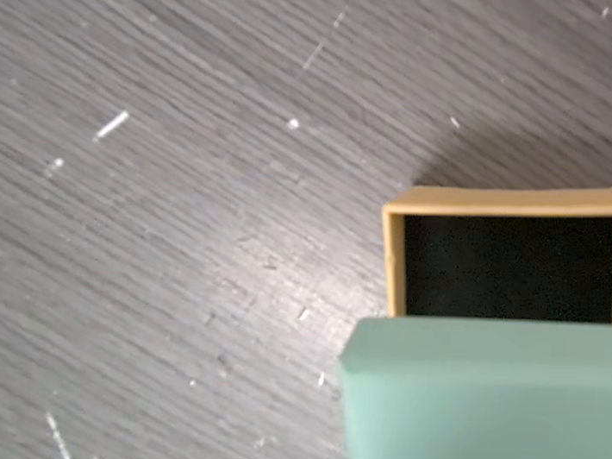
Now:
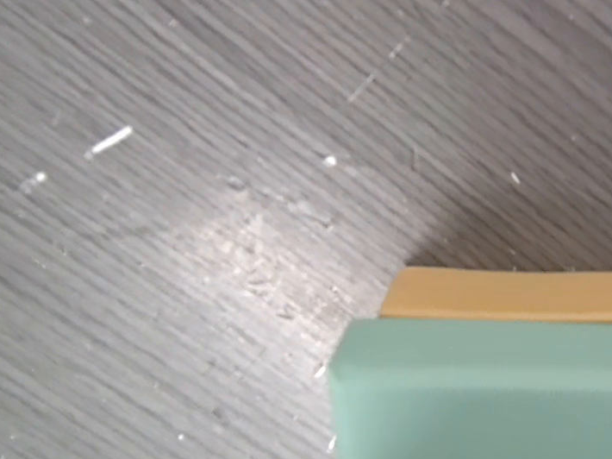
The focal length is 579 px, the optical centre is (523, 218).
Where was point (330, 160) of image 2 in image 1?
[293, 123]
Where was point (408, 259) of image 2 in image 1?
[368, 204]
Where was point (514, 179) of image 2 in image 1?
[453, 123]
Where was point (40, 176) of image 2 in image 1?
[59, 162]
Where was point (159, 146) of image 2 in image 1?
[151, 125]
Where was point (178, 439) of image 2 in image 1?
[190, 385]
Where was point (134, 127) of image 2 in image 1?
[129, 111]
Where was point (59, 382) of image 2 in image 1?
[89, 341]
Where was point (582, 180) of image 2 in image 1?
[514, 118]
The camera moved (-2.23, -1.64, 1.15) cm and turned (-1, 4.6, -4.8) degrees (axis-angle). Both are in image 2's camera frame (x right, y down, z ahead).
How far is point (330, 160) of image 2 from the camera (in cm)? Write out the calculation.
Match in image 1: (293, 123)
Lens distortion: small, but non-square pixels can throw off triangulation
Depth by eye: about 11.5 cm
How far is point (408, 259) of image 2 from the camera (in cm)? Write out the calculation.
Match in image 1: (368, 204)
Lens distortion: small
Without the rotation = (368, 204) rotated by (1, -4.6, 4.8) degrees = (319, 178)
Disparity in x = 319 - 408 = -89 px
Pixels from centre = 319 - 523 = -204 px
Depth = (focal length * move right - pixels from centre * move ahead) / disparity = (579 * (-2.23) - (-204) * 1.15) / (-89) = (-1291.17 - (-234.6)) / (-89) = -1056.57 / (-89) = 11.9 cm
